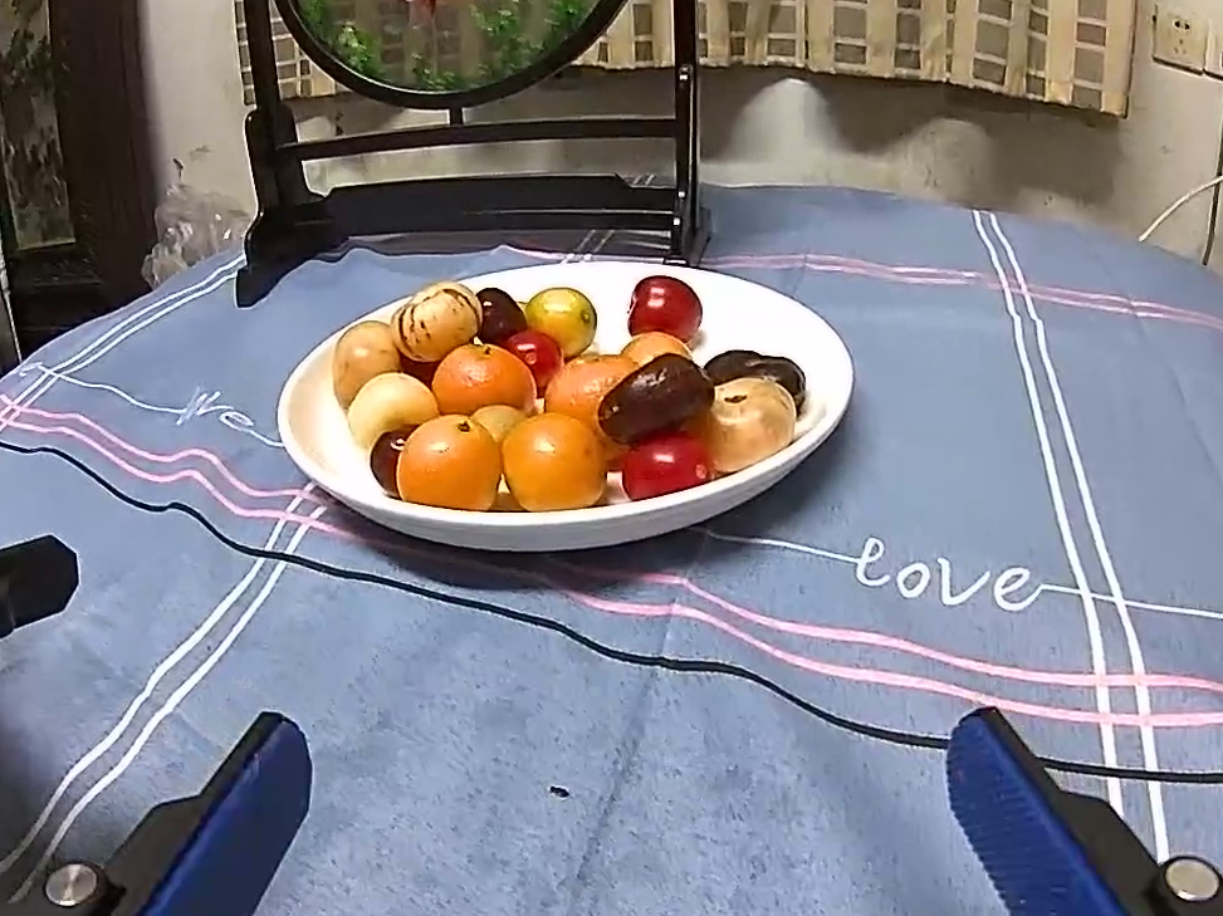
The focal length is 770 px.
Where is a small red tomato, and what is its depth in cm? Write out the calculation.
Position in the image: (668, 464)
Edges: (619, 478), (705, 452)
Span in the image = √((705 − 619)² + (478 − 452)²) = 90 px
Real span ≈ 3.1 cm
Distance = focal length × real span / span in the image = 770 × 3.1 / 90 = 26.5 cm
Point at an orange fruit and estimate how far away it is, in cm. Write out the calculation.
Position in the image: (451, 464)
Edges: (400, 454), (501, 467)
Span in the image = √((501 − 400)² + (467 − 454)²) = 102 px
Real span ≈ 3.6 cm
Distance = focal length × real span / span in the image = 770 × 3.6 / 102 = 27.2 cm
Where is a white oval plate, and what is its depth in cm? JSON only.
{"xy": [744, 316], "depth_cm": 39.5}
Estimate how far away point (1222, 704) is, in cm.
18.6
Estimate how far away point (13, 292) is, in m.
1.432
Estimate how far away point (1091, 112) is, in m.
0.865
